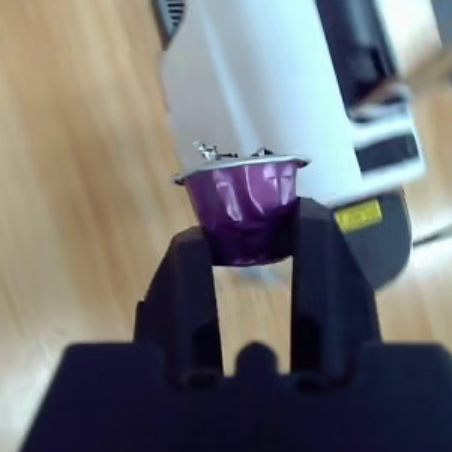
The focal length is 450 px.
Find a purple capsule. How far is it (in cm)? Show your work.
Position in the image: (244, 204)
Edges: (225, 264), (243, 159)
Apparent size = √((243 - 225)² + (264 - 159)²) = 107 px
Actual size ≈ 2.7 cm
Depth = focal length · actual size / apparent size = 450 · 2.7 / 107 = 11.4 cm
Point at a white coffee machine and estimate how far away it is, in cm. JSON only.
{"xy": [286, 26], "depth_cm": 26.9}
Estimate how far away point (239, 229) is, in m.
0.114
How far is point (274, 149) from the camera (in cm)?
29.7
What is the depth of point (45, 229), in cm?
38.6
